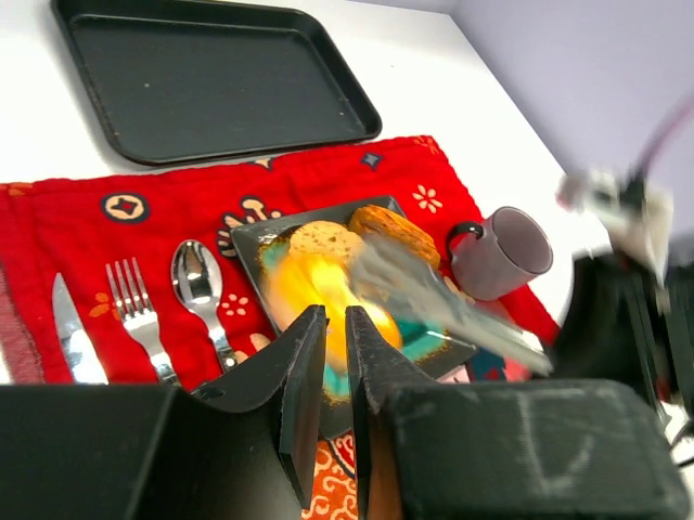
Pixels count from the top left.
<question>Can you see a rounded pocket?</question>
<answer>No</answer>
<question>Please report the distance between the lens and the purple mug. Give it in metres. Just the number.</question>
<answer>0.454</answer>
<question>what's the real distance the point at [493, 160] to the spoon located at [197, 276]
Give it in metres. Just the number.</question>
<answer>0.528</answer>
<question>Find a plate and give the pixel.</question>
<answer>[244, 232]</answer>
